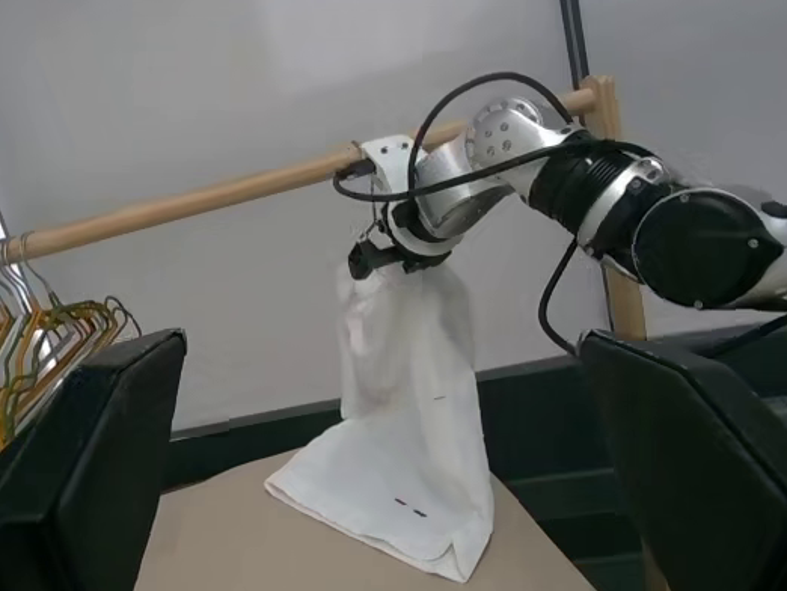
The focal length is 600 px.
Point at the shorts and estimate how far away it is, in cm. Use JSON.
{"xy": [409, 392], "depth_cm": 58.8}
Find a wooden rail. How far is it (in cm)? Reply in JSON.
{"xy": [219, 196], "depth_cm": 66.4}
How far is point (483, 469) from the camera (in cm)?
50.4
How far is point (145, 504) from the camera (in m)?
0.083
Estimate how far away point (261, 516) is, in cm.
57.5
